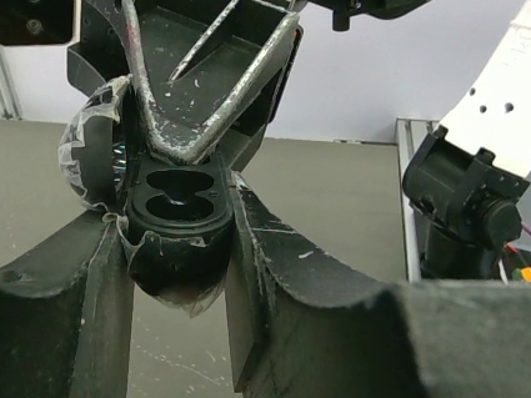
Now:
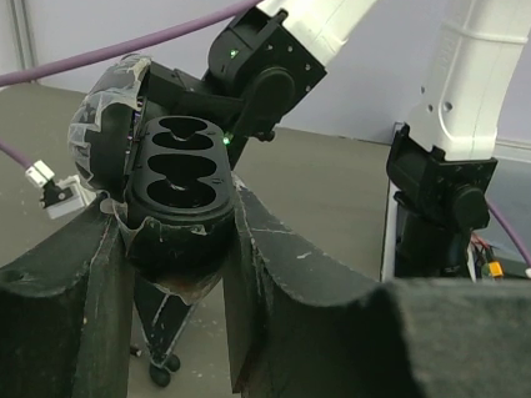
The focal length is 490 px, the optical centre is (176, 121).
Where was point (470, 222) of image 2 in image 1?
[503, 237]
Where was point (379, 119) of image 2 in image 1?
[381, 116]
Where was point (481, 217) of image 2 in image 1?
[514, 231]
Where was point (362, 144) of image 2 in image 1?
[367, 146]
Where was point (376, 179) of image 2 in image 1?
[388, 182]
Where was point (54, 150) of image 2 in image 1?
[43, 192]
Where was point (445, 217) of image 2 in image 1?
[474, 234]
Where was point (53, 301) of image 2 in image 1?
on the gripper
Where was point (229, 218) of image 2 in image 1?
on the gripper
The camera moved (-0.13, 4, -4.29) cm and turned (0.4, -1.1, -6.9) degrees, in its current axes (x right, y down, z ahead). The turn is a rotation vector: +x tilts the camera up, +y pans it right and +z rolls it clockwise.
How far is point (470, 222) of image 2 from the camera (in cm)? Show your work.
In image 1: (503, 237)
Lens distortion: small
With the camera's turn undone = (503, 237) rotated by (-0.4, 1.1, 6.9) degrees = (501, 282)
Shift in y = 282 − 222 = 60 px
Pixels from centre = 282 − 121 = 161 px
Depth = (focal length × move down − pixels from centre × move ahead) / shift = (490 × 4 − 161 × (-4.29)) / 60 = (1960 − (-690.69)) / 60 = 2650.69 / 60 = 44.2 cm
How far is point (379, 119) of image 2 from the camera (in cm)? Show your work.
In image 1: (381, 116)
Lens distortion: small
With the camera's turn undone = (381, 116) rotated by (-0.4, 1.1, 6.9) degrees = (391, 145)
Shift in y = 145 − 119 = 26 px
Pixels from centre = 145 − 121 = 24 px
Depth = (focal length × move down − pixels from centre × move ahead) / shift = (490 × 4 − 24 × (-4.29)) / 26 = (1960 − (-102.96)) / 26 = 2062.96 / 26 = 79.3 cm
